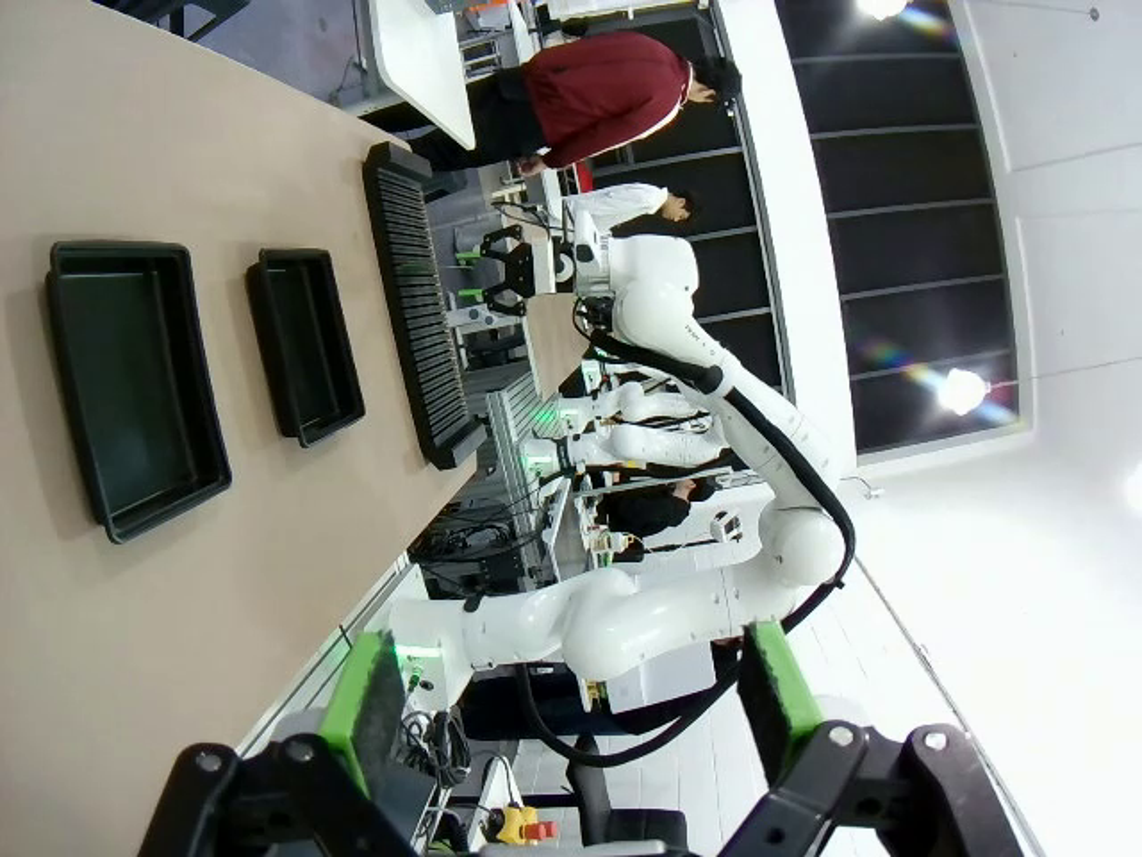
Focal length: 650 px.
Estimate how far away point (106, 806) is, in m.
0.29
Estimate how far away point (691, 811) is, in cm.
252.2
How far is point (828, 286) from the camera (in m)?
4.83
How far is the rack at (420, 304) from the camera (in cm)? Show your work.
Real size: about 49.3 cm
Edges: (390, 147), (454, 466)
Size in pixels = sqrt((454 - 390)^2 + (466 - 147)^2) = 325 px
Depth = focal length * real size / size in pixels = 650 * 49.3 / 325 = 98.6 cm
